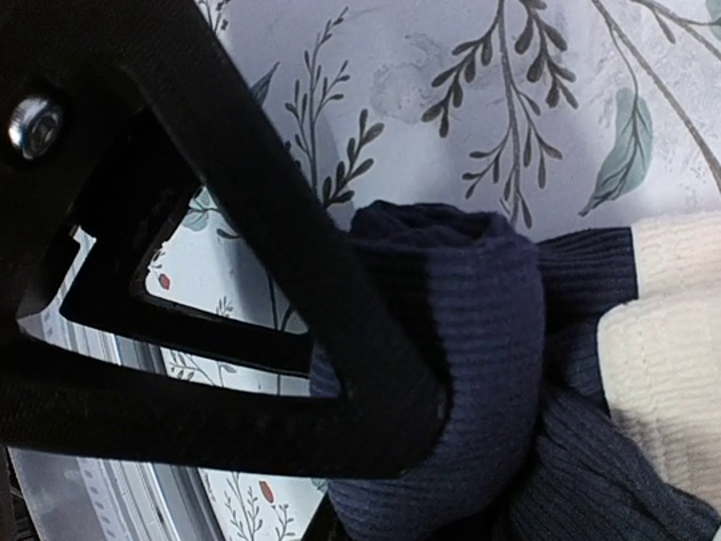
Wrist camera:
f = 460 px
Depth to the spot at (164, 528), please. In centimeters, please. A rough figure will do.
The spot at (164, 528) sits about 19 cm away.
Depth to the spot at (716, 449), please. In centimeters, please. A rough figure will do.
The spot at (716, 449) sits about 6 cm away.
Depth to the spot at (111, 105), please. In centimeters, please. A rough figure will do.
The spot at (111, 105) sits about 5 cm away.
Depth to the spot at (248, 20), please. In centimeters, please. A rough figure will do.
The spot at (248, 20) sits about 13 cm away.
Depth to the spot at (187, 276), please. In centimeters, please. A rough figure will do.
The spot at (187, 276) sits about 16 cm away.
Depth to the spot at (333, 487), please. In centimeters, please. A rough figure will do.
The spot at (333, 487) sits about 7 cm away.
